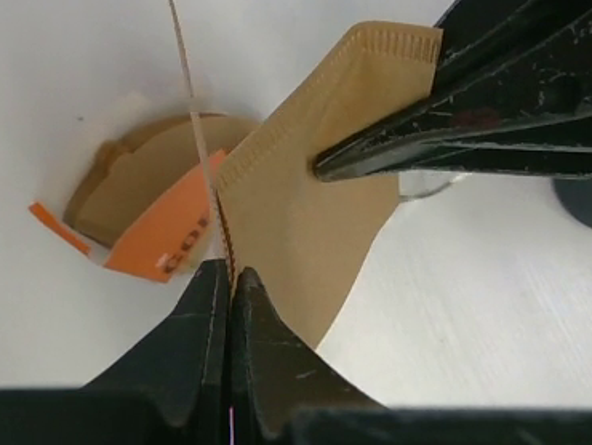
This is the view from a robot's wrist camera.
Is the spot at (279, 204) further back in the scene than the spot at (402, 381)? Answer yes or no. no
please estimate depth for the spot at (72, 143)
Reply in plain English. It's about 455mm away.
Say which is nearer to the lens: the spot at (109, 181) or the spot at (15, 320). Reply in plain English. the spot at (109, 181)
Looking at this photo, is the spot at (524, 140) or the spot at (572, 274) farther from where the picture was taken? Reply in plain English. Farther: the spot at (572, 274)
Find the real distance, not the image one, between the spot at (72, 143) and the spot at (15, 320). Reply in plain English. Around 140mm.
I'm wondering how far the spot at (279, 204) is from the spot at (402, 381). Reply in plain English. About 328mm, straight-line.
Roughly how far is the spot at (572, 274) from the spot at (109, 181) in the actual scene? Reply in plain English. About 329mm.
